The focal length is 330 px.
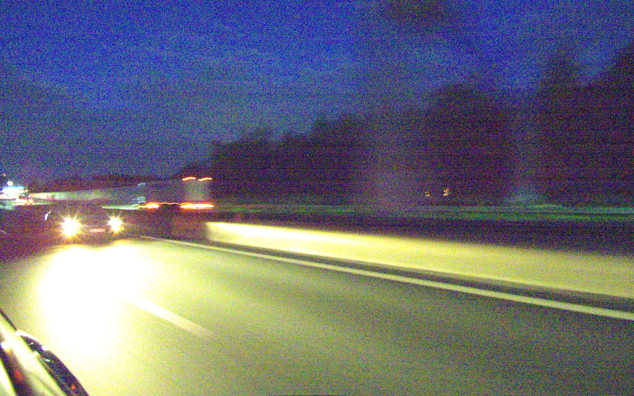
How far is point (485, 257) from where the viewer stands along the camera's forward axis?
627cm

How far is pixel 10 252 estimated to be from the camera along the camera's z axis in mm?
10177

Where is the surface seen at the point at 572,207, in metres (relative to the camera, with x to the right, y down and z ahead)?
(15.42, 0.62, 19.51)

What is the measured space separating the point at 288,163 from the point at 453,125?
22992 mm

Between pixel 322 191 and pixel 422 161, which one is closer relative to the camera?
pixel 422 161

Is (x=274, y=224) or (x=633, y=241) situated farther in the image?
(x=274, y=224)

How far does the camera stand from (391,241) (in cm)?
755

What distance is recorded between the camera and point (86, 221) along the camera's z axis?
15814 mm

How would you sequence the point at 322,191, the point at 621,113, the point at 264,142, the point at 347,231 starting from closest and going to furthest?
the point at 347,231
the point at 621,113
the point at 322,191
the point at 264,142

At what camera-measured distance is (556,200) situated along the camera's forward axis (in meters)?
23.9

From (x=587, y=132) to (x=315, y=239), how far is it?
25.7 m

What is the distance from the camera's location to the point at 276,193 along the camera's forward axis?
152 feet

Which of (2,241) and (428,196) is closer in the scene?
(2,241)

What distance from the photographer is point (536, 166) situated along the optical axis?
25.0 m

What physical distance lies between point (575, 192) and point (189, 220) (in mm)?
26068

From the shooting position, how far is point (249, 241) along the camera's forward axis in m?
10.8

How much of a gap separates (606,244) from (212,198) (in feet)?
123

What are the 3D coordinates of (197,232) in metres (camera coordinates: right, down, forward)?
(-4.64, 1.39, 13.32)

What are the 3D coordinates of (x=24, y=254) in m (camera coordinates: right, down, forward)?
(-8.51, 1.65, 9.74)

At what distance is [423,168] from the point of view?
1261 inches

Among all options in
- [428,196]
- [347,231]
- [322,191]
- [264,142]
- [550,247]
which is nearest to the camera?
[550,247]

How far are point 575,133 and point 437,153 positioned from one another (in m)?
9.53

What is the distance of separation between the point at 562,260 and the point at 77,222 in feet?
58.6
